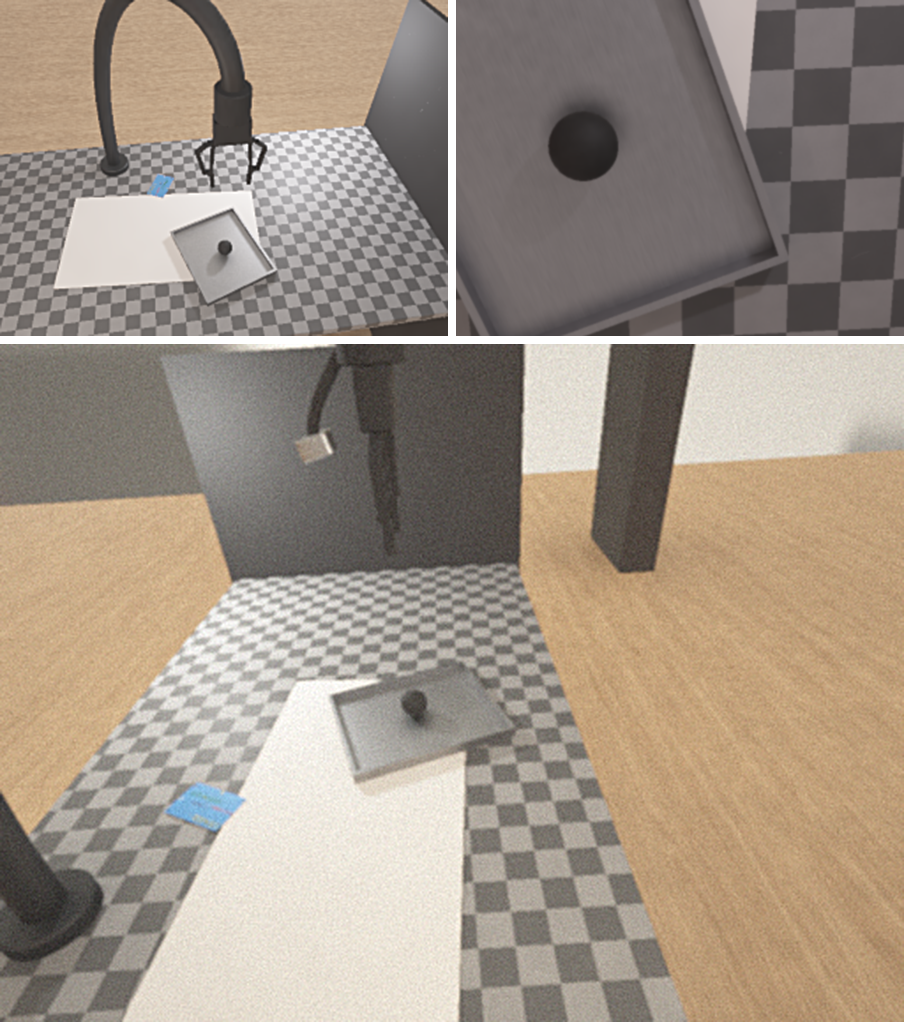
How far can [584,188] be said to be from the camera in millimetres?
369

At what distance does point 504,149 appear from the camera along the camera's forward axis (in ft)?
1.173

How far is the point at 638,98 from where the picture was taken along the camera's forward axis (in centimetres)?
36.0

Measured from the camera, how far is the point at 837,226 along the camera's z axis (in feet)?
1.311

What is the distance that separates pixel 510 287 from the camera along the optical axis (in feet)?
1.244

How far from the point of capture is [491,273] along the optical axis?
375 mm

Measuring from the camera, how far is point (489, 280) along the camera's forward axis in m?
0.376

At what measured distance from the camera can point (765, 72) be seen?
1.213 ft

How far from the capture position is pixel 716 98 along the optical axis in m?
0.365
